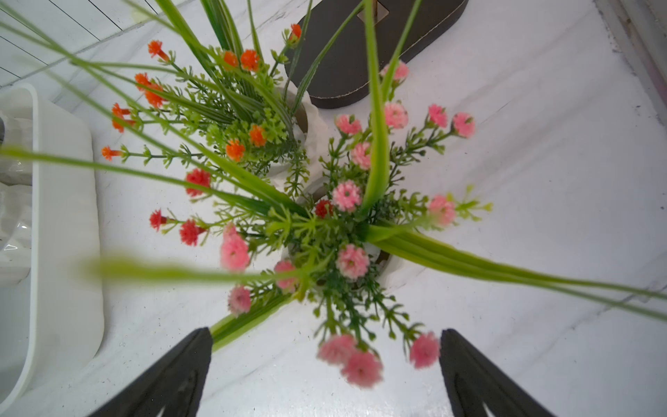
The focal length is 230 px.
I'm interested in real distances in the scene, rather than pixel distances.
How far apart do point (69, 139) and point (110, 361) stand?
0.27 metres

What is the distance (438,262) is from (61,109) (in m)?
0.47

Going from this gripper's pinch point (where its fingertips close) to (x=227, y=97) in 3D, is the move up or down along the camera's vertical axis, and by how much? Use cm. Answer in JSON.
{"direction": "up", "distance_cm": 10.4}

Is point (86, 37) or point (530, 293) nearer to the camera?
point (530, 293)

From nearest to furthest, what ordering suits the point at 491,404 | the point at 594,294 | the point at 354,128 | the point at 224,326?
the point at 491,404, the point at 354,128, the point at 224,326, the point at 594,294

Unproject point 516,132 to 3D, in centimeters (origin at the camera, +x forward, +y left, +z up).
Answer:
(21.1, -17.5, 6.4)

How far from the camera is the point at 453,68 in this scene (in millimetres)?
237

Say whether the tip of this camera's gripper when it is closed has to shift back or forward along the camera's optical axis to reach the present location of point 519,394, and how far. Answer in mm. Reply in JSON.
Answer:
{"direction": "back", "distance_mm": 33}

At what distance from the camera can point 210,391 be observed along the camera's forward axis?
9.10 inches

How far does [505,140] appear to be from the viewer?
0.695 feet

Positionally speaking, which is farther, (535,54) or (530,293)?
(535,54)

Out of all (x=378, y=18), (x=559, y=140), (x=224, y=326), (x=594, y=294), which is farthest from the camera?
(x=378, y=18)

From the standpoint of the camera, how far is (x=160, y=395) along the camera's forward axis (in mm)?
66

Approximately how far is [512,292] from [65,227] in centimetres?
45.5

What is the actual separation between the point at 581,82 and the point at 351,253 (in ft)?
0.92

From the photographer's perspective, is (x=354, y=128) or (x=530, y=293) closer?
(x=354, y=128)

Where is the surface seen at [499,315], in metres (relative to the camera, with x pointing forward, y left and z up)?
(0.187, -0.141, -0.080)

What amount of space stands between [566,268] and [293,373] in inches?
9.51

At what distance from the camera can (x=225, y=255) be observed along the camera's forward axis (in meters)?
0.07

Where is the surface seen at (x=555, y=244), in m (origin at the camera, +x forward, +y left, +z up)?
(0.187, -0.186, -0.027)

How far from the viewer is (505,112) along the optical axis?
0.22 metres

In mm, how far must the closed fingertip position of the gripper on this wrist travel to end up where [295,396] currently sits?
161

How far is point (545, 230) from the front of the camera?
19.1 centimetres

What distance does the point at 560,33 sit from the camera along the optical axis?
21.9cm

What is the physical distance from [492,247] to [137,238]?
1.272 ft

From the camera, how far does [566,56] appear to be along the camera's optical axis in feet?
0.70

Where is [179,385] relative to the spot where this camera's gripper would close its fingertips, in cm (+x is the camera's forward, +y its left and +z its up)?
(-2.0, 4.7, -0.2)
